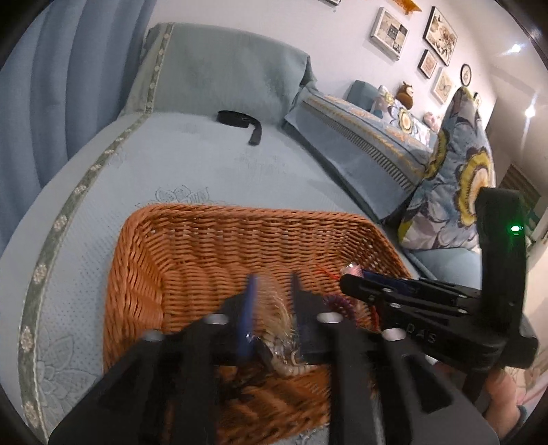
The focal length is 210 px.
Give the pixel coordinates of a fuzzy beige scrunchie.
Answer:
(277, 305)

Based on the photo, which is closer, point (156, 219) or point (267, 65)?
point (156, 219)

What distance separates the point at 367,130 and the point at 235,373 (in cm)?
65.2

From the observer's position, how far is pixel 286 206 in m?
0.363

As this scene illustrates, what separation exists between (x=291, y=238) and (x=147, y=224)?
0.149 m

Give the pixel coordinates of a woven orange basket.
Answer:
(239,214)

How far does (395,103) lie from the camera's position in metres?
0.933

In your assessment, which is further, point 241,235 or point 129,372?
point 241,235

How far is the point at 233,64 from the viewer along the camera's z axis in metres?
0.702

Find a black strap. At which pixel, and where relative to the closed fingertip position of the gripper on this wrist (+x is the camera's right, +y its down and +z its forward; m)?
(241, 119), offset (-0.128, -0.463, 0.628)

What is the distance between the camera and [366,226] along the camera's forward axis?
10.26 inches

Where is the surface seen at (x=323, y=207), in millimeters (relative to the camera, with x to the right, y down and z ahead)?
(100, -39, 411)

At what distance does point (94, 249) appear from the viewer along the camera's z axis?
176 mm

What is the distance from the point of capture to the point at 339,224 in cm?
25.3

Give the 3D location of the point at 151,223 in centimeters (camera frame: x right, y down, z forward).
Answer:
(-10.9, -0.3, 16.6)

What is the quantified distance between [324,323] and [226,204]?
0.854 feet

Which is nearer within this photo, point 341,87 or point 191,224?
point 191,224

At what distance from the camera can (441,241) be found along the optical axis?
0.346 m

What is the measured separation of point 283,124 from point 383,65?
93.9cm

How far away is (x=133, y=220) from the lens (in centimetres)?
14.9
